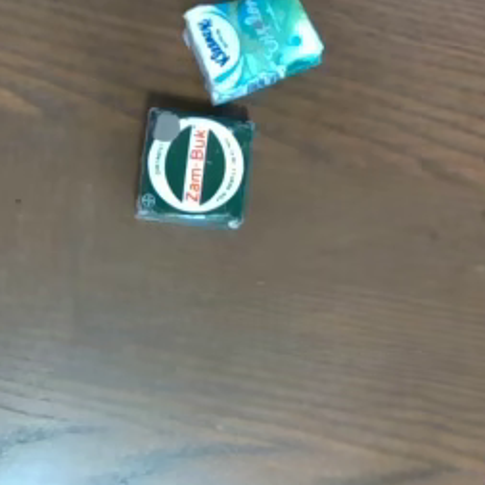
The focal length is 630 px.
> Hey, how wide's the teal packet near (250, 37)?
0.069 m
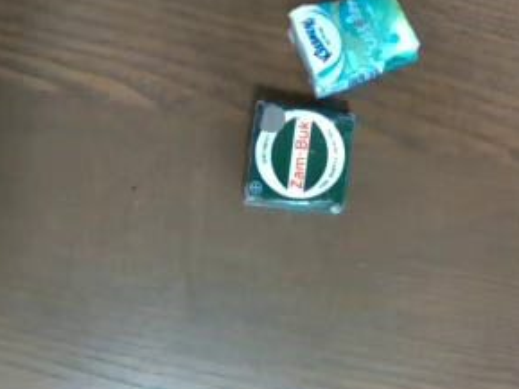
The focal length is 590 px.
> Hey, how wide's the small green box?
0.061 m
